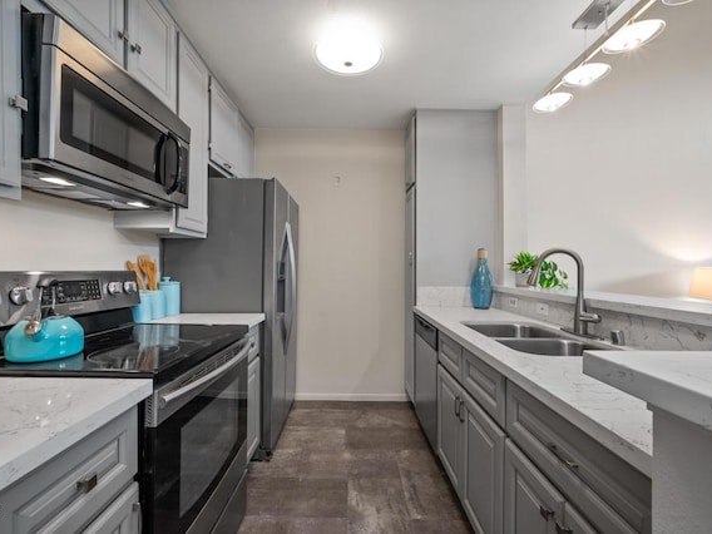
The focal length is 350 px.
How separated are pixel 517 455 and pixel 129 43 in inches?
81.9

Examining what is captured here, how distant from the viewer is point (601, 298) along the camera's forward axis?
160cm

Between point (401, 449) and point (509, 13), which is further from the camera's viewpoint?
point (401, 449)

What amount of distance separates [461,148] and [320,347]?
2.08 m

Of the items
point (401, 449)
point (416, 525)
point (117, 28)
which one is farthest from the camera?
point (401, 449)

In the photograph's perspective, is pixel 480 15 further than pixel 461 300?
No

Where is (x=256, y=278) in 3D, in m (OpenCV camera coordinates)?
(-0.62, 0.07, 2.14)

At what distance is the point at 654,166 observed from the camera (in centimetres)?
277

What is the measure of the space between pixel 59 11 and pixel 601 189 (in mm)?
3372

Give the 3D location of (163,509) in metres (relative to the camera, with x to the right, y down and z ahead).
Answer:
(-0.54, 0.67, 0.95)

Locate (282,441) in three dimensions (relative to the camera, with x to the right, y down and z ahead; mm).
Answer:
(-510, 1211, 2381)

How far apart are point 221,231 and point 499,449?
1839 millimetres

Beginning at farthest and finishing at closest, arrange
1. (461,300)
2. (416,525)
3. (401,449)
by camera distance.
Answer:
(461,300), (401,449), (416,525)

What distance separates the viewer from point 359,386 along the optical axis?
3150 mm

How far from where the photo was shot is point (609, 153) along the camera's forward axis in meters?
2.81

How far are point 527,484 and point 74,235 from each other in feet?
6.47

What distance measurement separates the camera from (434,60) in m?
2.12

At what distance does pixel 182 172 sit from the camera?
1.64 meters

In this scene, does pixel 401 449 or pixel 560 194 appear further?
pixel 560 194

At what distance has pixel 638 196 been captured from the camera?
278cm

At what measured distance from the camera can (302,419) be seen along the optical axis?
108 inches

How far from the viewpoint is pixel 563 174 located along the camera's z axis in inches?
111

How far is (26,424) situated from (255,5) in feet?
6.15
